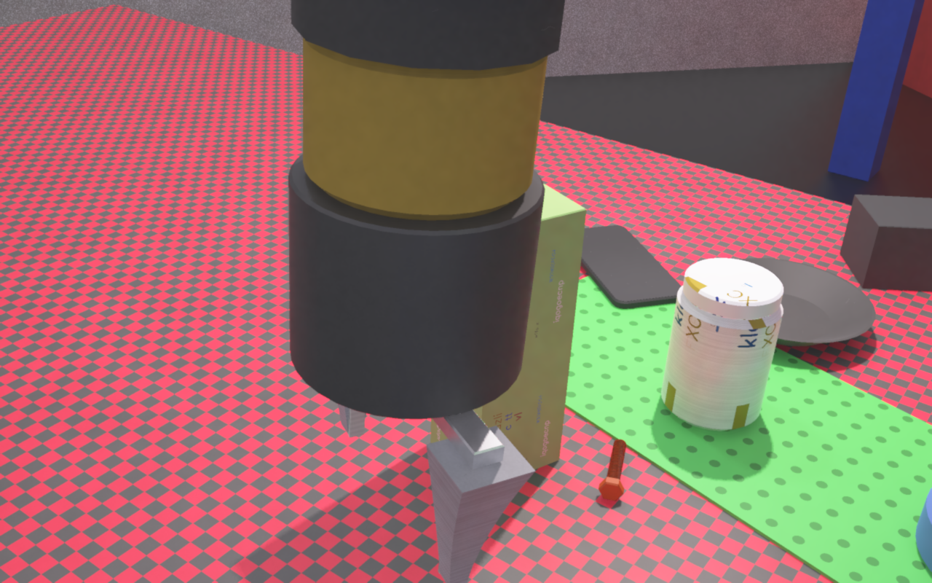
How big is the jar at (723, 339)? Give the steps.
Physical size ≈ 13.3 cm
Opposite edges: (709, 429), (737, 260)
Apparent size = √((737 − 709)² + (429 − 260)²) = 171 px
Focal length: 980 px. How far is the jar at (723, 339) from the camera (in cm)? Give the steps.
Distance from the camera = focal length × physical size / apparent size = 980 × 13.3 / 171 = 76.2 cm
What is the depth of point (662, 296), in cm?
93.7
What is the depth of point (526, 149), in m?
0.257
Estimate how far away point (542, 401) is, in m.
0.694
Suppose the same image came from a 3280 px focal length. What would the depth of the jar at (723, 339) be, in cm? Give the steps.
Distance from the camera = focal length × physical size / apparent size = 3280 × 13.3 / 171 = 255.1 cm
